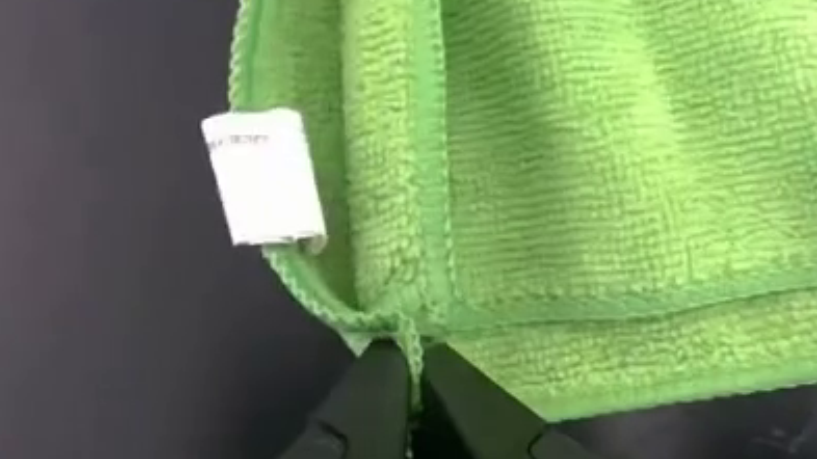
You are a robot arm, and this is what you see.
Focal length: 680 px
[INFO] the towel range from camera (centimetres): 12
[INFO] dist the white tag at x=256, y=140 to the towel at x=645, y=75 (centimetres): 7
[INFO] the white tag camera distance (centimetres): 12
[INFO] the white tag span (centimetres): 2
